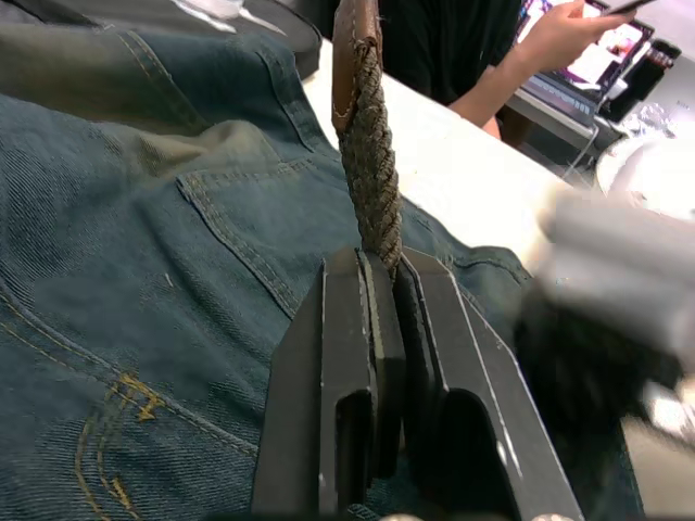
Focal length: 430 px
Depth reading at point column 108, row 442? Answer in m.
Answer:
0.129
Please tell me the depth of the woven strap as seen from the camera. Answer in m.
Answer:
0.086
